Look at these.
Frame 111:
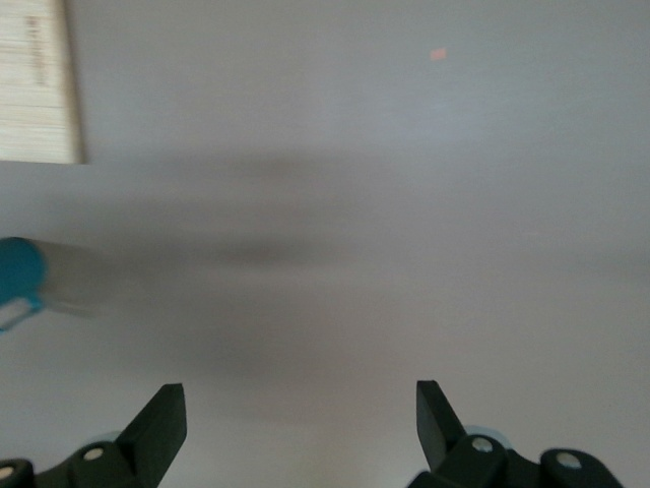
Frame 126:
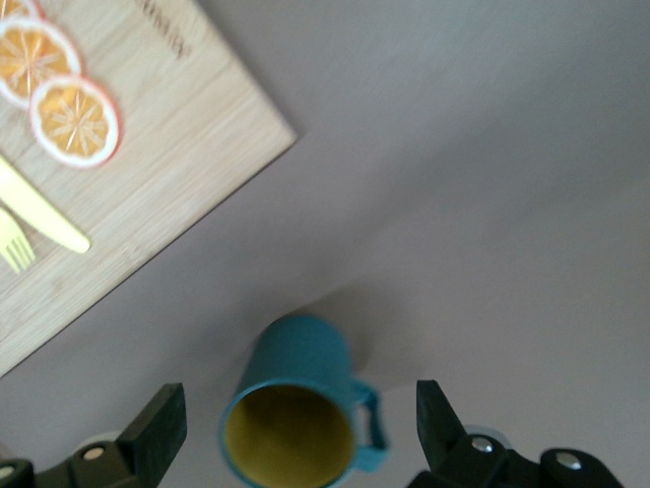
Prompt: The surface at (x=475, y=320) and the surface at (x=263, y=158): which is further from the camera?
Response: surface at (x=475, y=320)

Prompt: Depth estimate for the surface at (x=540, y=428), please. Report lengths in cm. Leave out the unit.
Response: 32.8

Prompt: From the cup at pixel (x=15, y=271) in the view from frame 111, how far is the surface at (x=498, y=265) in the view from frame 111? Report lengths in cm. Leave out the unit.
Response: 58.0

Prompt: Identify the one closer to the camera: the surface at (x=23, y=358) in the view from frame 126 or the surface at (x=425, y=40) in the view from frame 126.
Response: surface at (x=425, y=40) in the view from frame 126

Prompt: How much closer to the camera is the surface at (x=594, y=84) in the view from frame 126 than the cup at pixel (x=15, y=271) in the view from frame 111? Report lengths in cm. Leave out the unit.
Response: 19.9

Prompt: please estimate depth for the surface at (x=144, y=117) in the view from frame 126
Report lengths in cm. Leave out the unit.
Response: 26.2

